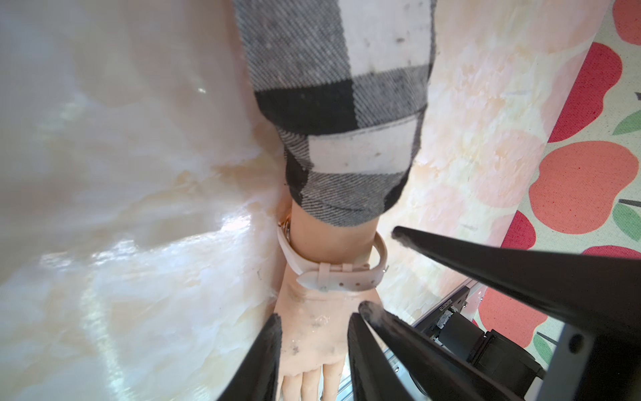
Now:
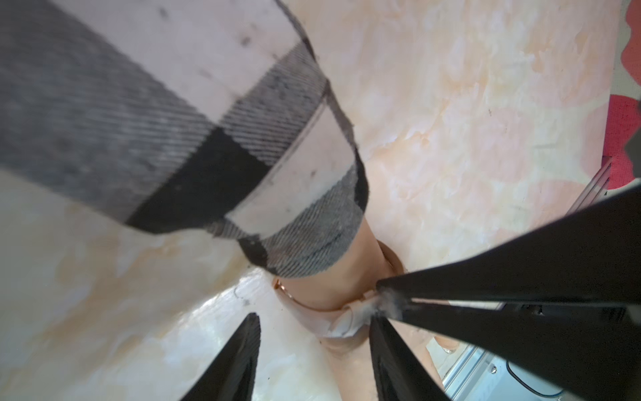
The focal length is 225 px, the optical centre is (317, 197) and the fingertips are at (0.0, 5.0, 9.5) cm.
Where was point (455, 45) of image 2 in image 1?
[472, 126]
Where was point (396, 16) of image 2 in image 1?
[458, 89]
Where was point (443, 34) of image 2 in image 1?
[471, 115]
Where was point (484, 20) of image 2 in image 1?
[488, 121]
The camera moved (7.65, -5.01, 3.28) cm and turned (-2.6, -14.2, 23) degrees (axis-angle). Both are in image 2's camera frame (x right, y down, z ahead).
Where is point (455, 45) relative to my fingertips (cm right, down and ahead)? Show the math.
Match in image 1: (472, 126)
Lens distortion: small
With the camera's turn undone = (472, 126) rotated by (2.6, 14.2, -23) degrees = (519, 15)
Disparity in x = 519 − 455 = 64 px
Pixels from centre = 519 − 317 = 202 px
Depth = (focal length × move right − pixels from centre × move ahead) ÷ disparity = (225 × 7.65 − 202 × 3.28) ÷ 64 = (1721.25 − 662.56) ÷ 64 = 1058.69 ÷ 64 = 16.5 cm
Right of the camera ≈ 10.1 cm
Down from the camera ≈ -10.4 cm
Offset = (right, down, depth) − fingertips = (10.1, -10.4, 16.5) − (0.0, 5.0, 9.5) = (10.1, -15.4, 7.0) cm
Between the fingers? no
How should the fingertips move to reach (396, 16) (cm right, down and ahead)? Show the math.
Match in image 1: (458, 89)
Lens distortion: small
With the camera's turn undone = (458, 89) rotated by (2.6, 14.2, -23) degrees = (482, -16)
Disparity in x = 482 − 396 = 86 px
Pixels from centre = 482 − 317 = 165 px
Depth = (focal length × move right − pixels from centre × move ahead) ÷ disparity = (225 × 7.65 − 165 × 3.28) ÷ 86 = (1721.25 − 541.2) ÷ 86 = 1180.05 ÷ 86 = 13.7 cm
Right of the camera ≈ 4.8 cm
Down from the camera ≈ -10.4 cm
Offset = (right, down, depth) − fingertips = (4.8, -10.4, 13.7) − (0.0, 5.0, 9.5) = (4.8, -15.4, 4.2) cm
Between the fingers? no
